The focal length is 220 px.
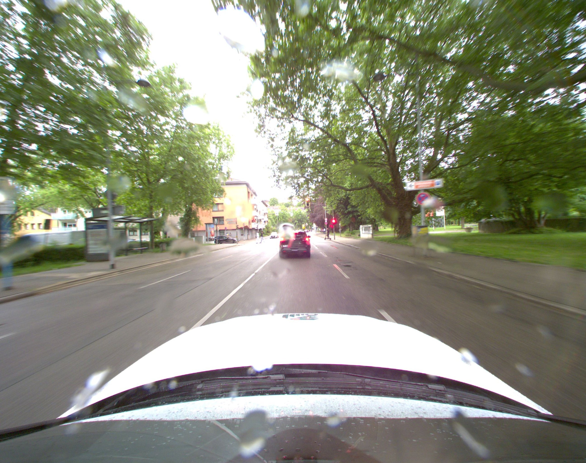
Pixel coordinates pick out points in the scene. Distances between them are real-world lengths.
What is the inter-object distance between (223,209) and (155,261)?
3372cm

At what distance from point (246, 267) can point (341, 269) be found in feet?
13.4

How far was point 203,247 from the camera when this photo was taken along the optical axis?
2372 centimetres

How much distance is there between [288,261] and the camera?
37.1ft

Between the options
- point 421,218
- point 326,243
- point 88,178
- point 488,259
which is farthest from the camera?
point 421,218

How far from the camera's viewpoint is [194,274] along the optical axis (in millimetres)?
8521

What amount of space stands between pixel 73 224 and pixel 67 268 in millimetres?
49424

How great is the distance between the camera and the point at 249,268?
29.8ft

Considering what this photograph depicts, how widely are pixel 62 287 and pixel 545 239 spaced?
83.1 feet

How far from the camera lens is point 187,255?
15.8 metres

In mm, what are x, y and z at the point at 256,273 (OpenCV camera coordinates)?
(-1454, 1557, 7912)

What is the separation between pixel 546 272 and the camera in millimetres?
6253

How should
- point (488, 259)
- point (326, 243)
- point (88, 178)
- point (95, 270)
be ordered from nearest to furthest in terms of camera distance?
point (488, 259) → point (95, 270) → point (88, 178) → point (326, 243)

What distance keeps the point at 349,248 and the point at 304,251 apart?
8226 mm

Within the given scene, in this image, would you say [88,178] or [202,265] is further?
[88,178]

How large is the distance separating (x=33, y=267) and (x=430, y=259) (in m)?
18.4

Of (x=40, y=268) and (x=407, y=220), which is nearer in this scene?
(x=40, y=268)

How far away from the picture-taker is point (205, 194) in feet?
59.2

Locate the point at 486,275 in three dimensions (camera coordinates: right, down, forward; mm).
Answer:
(5512, 1302, 6386)

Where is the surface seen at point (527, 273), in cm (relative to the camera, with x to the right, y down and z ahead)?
(656, 123, 625)

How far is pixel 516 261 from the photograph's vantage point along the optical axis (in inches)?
314

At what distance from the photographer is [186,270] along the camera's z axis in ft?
32.2

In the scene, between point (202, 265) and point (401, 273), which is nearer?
point (401, 273)
